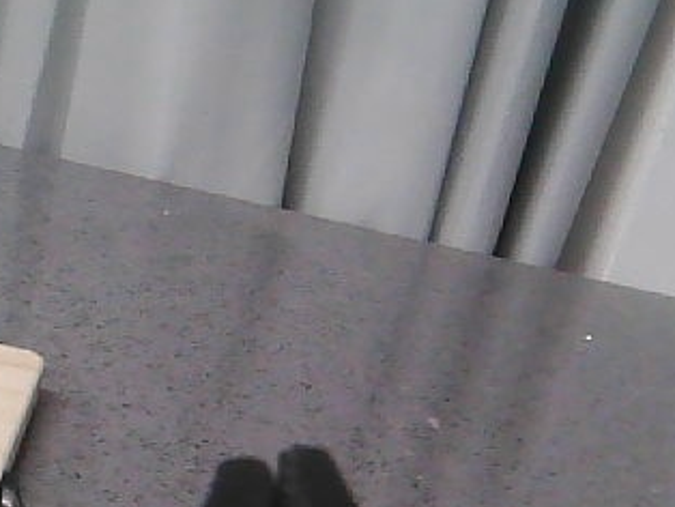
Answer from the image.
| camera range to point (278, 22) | 70.6 centimeters |
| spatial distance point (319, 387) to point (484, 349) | 13.7 centimeters |
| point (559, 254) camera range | 79.8 centimeters |
